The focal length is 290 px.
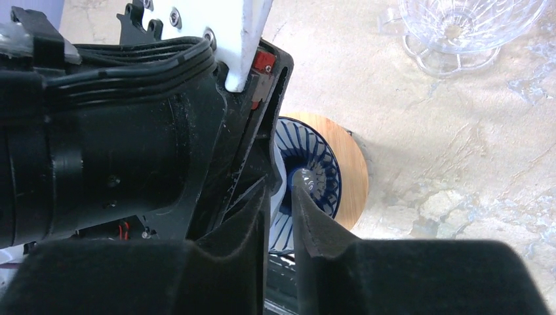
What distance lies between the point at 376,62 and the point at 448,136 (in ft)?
0.373

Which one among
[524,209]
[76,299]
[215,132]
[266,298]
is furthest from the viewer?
[266,298]

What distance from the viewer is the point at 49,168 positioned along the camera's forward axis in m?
0.067

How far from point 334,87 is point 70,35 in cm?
52.1

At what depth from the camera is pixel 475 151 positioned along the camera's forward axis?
0.287 meters

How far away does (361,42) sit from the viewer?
33.1 centimetres

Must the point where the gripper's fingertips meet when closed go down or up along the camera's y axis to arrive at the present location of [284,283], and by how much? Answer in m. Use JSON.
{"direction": "down", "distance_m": 0.136}

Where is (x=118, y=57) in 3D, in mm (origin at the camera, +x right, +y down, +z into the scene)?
(-50, -32, 85)

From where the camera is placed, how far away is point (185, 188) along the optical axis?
10.1 cm

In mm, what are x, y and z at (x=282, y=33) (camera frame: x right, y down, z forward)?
(-1, -168, 369)

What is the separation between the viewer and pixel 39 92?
0.064 m

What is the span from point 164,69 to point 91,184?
3.7cm

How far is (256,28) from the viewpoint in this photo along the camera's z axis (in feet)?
0.249

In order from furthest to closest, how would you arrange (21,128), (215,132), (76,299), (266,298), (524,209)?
1. (266,298)
2. (524,209)
3. (215,132)
4. (21,128)
5. (76,299)

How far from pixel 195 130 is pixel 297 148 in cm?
14.4

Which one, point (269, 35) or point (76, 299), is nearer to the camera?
point (76, 299)

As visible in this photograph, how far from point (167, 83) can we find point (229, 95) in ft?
0.058

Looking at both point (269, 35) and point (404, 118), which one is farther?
point (269, 35)

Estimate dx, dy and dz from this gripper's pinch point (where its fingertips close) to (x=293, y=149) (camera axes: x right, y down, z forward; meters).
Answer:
(0.010, -0.026, 0.086)

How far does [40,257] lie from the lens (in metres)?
0.033

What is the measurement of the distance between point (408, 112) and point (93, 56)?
0.986 feet

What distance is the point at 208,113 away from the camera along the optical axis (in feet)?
0.288

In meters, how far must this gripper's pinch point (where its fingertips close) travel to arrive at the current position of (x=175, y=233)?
0.058

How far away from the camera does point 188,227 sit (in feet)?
0.339

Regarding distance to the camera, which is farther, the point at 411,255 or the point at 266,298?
the point at 266,298

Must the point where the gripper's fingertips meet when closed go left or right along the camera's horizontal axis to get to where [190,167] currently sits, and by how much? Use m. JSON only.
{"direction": "left", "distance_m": 0.030}

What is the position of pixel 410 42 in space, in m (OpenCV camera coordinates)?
(0.141, -0.131, 0.312)
